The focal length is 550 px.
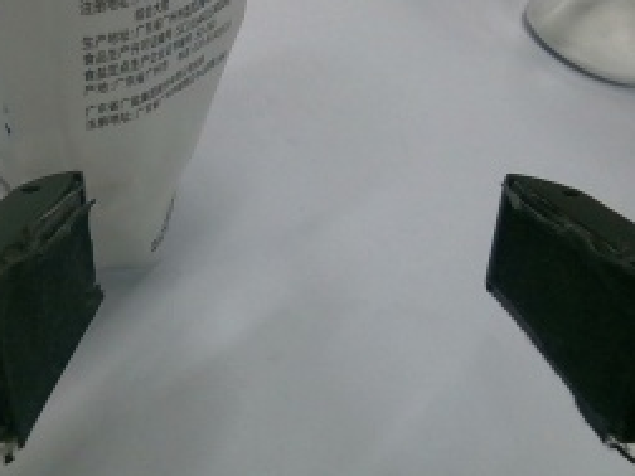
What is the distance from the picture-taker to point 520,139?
0.236m

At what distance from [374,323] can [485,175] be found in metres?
0.088

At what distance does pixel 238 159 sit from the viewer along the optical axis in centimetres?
18.1

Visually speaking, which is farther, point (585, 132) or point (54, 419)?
point (585, 132)

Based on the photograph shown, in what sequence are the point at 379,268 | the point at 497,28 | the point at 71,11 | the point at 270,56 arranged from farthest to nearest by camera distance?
1. the point at 497,28
2. the point at 270,56
3. the point at 379,268
4. the point at 71,11

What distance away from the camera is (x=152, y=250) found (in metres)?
0.142

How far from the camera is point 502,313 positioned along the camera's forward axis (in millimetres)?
174

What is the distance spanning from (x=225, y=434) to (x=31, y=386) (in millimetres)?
61

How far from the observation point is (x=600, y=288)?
0.272ft

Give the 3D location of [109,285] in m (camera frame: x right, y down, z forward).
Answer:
(-0.055, 0.013, 0.139)

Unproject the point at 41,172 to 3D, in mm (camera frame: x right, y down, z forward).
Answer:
(-50, -12, 93)

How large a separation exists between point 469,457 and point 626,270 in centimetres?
8.2

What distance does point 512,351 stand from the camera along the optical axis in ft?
0.549

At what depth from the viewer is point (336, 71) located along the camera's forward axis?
0.751ft

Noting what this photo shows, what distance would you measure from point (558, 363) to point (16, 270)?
8.3cm

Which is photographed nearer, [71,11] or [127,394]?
[71,11]

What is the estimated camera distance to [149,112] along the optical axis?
10.5 cm

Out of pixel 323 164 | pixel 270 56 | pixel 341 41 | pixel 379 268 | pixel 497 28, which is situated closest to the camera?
pixel 379 268

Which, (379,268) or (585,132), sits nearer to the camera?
(379,268)

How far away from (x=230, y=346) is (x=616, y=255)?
0.091m

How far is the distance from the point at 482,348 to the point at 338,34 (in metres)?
0.155

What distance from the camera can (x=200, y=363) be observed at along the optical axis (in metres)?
0.135

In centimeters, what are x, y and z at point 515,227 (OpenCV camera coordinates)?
(3.4, -0.2, 9.9)
